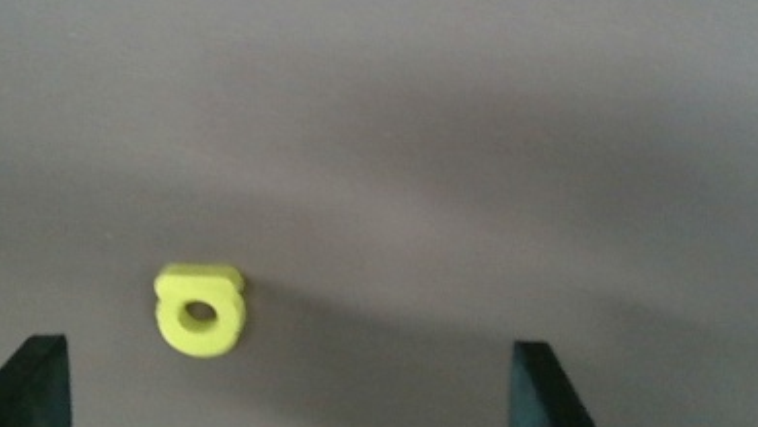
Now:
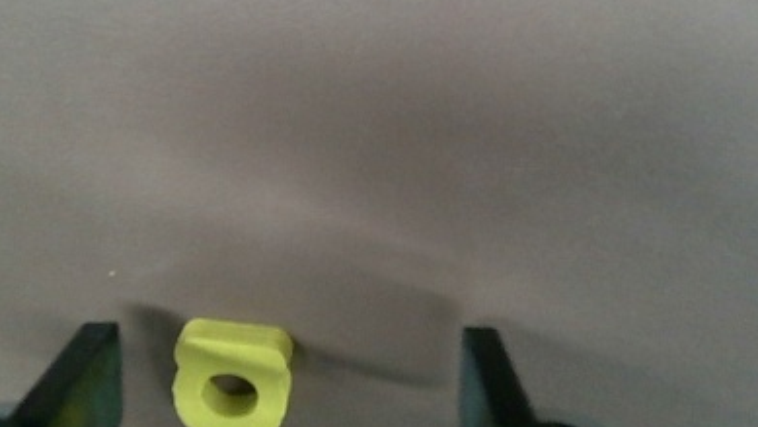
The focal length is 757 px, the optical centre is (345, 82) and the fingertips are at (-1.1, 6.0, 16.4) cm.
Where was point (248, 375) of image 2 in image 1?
[211, 301]
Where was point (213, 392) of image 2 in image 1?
[186, 316]
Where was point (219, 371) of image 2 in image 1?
[190, 299]
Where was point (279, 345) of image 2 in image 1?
[232, 278]
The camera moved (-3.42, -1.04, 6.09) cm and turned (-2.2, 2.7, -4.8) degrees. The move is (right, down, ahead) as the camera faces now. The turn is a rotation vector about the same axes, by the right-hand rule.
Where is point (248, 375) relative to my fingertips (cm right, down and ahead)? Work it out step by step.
Same point in image 1: (211, 301)
Lens distortion: small
Corrected for the turn = (211, 301) rotated by (2.2, -2.7, 4.8) degrees = (159, 258)
Parallax in y = 258 - 375 = -117 px
Pixels from centre = 258 - 82 = 176 px
Depth = (focal length * move down - pixels from centre * move ahead) / parallax = (757 * (-1.04) - 176 * 6.09) / (-117) = (-787.28 - 1071.84) / (-117) = -1859.12 / (-117) = 15.9 cm
Right of the camera = (x - centre x) * depth / focal length = (248 - 345) * 15.9 / 757 = -2.0 cm
Down from the camera = (y - centre y) * depth / focal length = (375 - 82) * 15.9 / 757 = 6.2 cm
Offset = (right, down, depth) - fingertips = (-2.0, 6.2, 15.9) - (-1.1, 6.0, 16.4) = (-0.9, 0.2, -0.5) cm
If I closed now, would that point be between the fingertips? yes
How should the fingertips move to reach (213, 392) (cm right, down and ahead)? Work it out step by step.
Same point in image 1: (186, 316)
Lens distortion: small
Corrected for the turn = (186, 316) rotated by (2.2, -2.7, 4.8) degrees = (132, 272)
Parallax in y = 272 - 392 = -120 px
Pixels from centre = 272 - 82 = 190 px
Depth = (focal length * move down - pixels from centre * move ahead) / parallax = (757 * (-1.04) - 190 * 6.09) / (-120) = (-787.28 - 1157.1) / (-120) = -1944.38 / (-120) = 16.2 cm
Right of the camera = (x - centre x) * depth / focal length = (213 - 345) * 16.2 / 757 = -2.8 cm
Down from the camera = (y - centre y) * depth / focal length = (392 - 82) * 16.2 / 757 = 6.6 cm
Offset = (right, down, depth) - fingertips = (-2.8, 6.6, 16.2) - (-1.1, 6.0, 16.4) = (-1.7, 0.6, -0.2) cm
If I closed now, would that point be between the fingertips? yes
